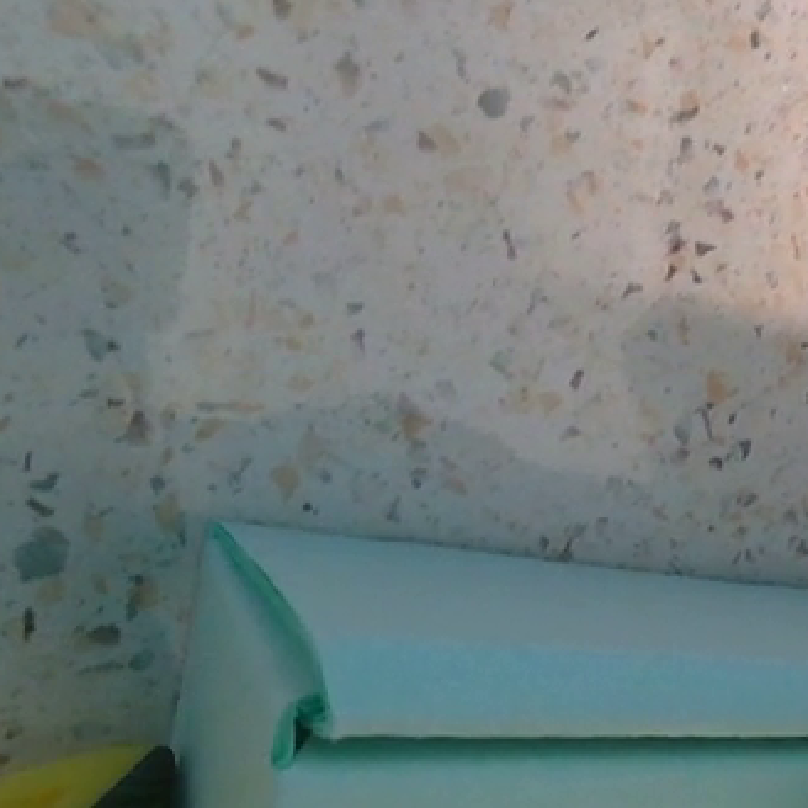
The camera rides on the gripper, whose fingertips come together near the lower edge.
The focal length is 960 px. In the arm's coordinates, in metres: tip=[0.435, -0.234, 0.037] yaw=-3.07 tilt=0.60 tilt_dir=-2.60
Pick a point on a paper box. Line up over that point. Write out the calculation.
Paper box: at (508, 799)
Where the gripper would land: (562, 804)
Offset right in the image ≈ -0.012 m
Offset up in the image ≈ 0.011 m
Image right, in the arm's axes = (cos(yaw), sin(yaw)) = (cos(-3.07), sin(-3.07)) = (-0.997, -0.072)
Image up, in the arm's axes = (-sin(yaw), cos(yaw)) = (0.072, -0.997)
Move = offset right × image right + offset up × image up = -0.012 × (-0.997, -0.072) + 0.011 × (0.072, -0.997) = (0.013, -0.010) m
New position = tip + move = (0.435, -0.234) + (0.013, -0.010) = (0.448, -0.244) m
Length of the move = √(0.013² + (-0.010)²) = 0.016 m
Already lined up (within 0.02 m)? 0.016 < 0.02, so yes
